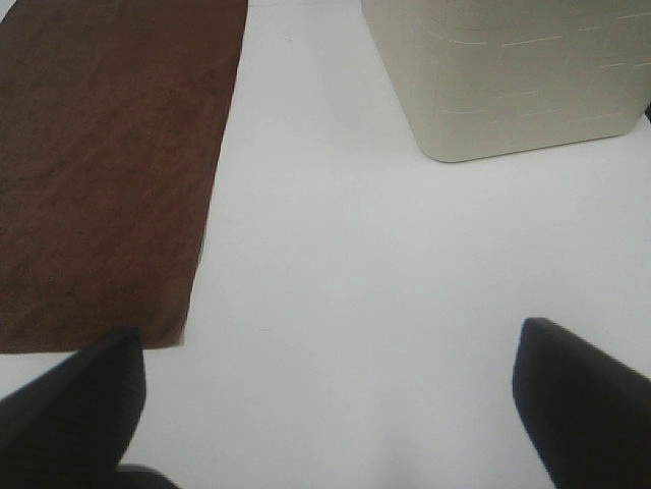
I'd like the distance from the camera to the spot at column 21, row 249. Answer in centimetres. roughly 43.8 centimetres
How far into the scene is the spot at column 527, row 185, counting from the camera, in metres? roughly 0.462 metres
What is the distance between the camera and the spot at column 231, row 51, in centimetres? roughly 61.2 centimetres
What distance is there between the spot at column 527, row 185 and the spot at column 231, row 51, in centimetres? roughly 37.3 centimetres
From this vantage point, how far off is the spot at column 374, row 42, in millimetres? roughly 619 millimetres
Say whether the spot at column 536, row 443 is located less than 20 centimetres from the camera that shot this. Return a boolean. true
